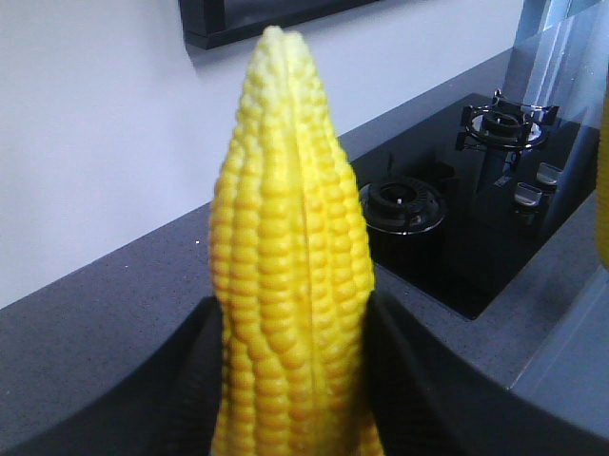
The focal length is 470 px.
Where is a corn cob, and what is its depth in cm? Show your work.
Pixel: (292, 275)
Opposite edges: (210, 242), (366, 240)
Span in the image = √((366 − 210)² + (242 − 240)²) = 156 px
Real span ≈ 3.7 cm
Distance = focal length × real span ÷ span in the image = 470 × 3.7 ÷ 156 = 11.1 cm
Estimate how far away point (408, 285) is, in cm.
64.9
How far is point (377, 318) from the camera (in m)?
0.10
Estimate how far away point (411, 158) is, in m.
0.93
